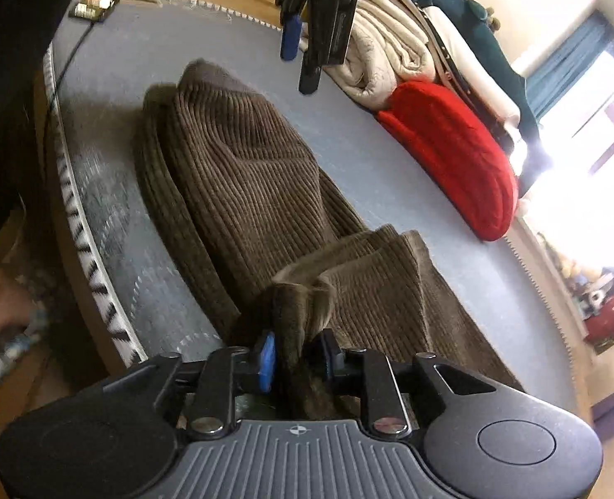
closer to camera (the point at (245, 57) vs the point at (168, 379)): point at (168, 379)
which nearer the point at (504, 341) vs the point at (329, 114): point at (504, 341)
the point at (473, 285) depth (inches): 23.7
estimated depth of the point at (273, 42) (inches): 36.3
camera-to-point at (452, 383) distance (inches): 3.0
